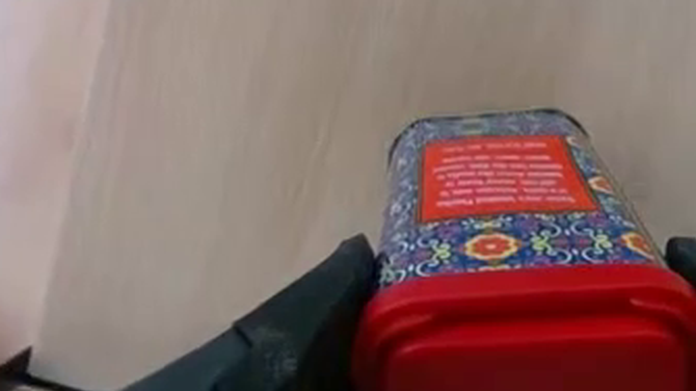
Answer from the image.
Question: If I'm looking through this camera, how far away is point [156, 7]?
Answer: Point [156, 7] sits about 17.8 cm away.

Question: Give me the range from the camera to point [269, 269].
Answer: Maybe 18.5 cm.

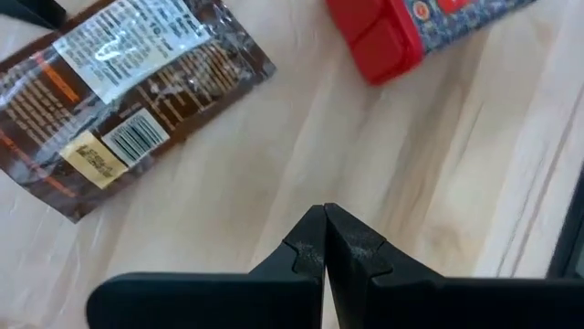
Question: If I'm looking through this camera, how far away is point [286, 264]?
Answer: Point [286, 264] sits about 6.3 cm away.

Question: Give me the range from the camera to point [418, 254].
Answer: Maybe 17.9 cm.

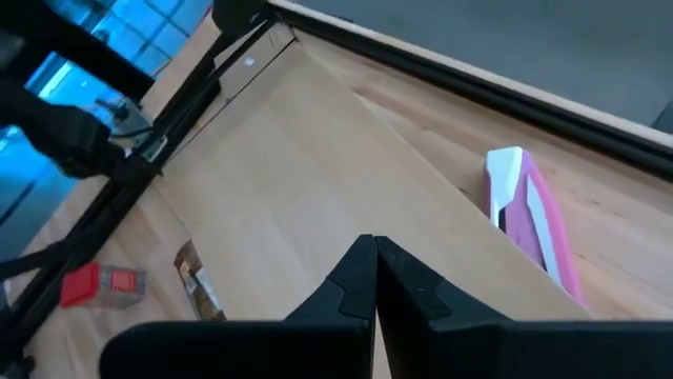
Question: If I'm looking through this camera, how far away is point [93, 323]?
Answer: Point [93, 323] sits about 53.8 cm away.

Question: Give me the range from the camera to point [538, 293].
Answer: Maybe 29.4 cm.

